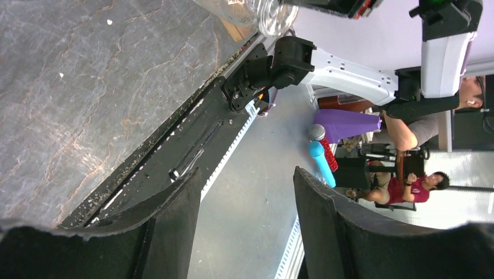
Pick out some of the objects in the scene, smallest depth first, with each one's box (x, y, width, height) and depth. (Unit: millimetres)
1. wooden block: [220, 19, 33, 23]; 535 mm
2. blue microphone: [309, 141, 27, 47]; 789 mm
3. red microphone: [309, 124, 29, 47]; 803 mm
4. purple box: [314, 109, 67, 34]; 821 mm
5. black office chair: [371, 177, 46, 35]; 3838 mm

